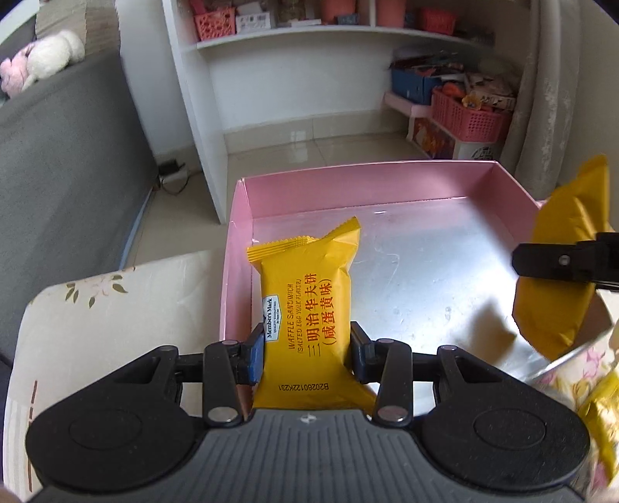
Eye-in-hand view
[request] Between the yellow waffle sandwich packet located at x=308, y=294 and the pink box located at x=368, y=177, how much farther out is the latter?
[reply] around 108 mm
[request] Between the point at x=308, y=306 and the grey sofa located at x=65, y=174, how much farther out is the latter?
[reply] around 260 mm
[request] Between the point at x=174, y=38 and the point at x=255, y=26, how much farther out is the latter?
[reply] around 205 mm
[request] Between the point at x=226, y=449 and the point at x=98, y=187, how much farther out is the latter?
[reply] around 456 mm
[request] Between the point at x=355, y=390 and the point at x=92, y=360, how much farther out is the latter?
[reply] around 61 mm
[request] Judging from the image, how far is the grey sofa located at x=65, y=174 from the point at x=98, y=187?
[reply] around 121 mm
